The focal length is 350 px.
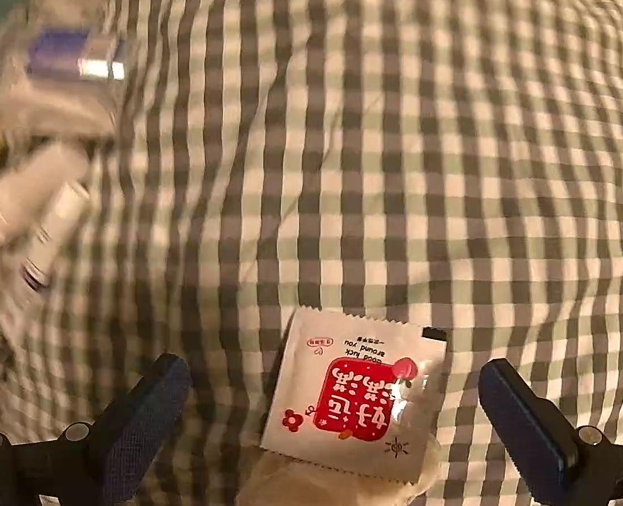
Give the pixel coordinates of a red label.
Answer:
(359, 399)

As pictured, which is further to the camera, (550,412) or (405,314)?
(405,314)

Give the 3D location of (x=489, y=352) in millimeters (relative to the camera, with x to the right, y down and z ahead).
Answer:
(80, 45, 139)

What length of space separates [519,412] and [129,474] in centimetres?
10.3

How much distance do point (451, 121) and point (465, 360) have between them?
0.117 m

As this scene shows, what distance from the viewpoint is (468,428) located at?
0.447 ft

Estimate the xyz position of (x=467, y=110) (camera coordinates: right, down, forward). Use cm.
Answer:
(8.0, -7.5, 16.0)

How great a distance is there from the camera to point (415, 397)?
13.3 centimetres

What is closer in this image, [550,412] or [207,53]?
[550,412]

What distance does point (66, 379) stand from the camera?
0.538ft

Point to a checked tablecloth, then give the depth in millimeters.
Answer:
(422, 131), 159 millimeters

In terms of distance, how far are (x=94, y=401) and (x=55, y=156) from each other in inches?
6.03

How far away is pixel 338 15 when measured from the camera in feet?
0.558

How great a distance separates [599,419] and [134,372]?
0.820 feet

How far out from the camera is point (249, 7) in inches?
6.88

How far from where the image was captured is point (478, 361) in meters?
0.139

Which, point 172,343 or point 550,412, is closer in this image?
point 550,412

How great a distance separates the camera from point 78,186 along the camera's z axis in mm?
179

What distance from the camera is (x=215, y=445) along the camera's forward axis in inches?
5.82
